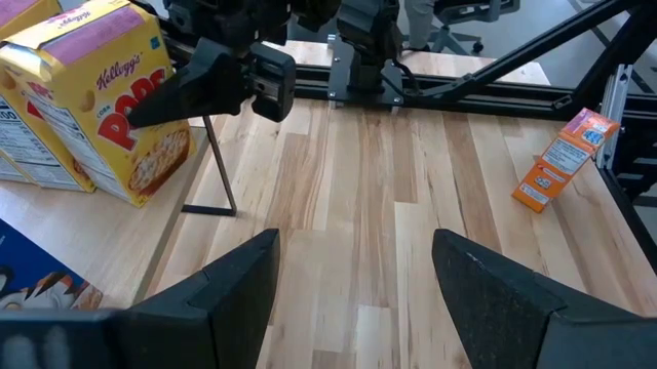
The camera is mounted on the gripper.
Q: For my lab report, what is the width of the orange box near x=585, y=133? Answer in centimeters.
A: roughly 4.0 centimeters
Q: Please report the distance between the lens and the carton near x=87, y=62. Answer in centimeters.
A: Depth: 17.7 centimeters.
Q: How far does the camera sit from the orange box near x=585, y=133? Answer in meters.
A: Estimated at 0.368 meters.
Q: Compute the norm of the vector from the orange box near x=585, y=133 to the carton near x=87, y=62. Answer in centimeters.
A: It's about 45.8 centimeters.
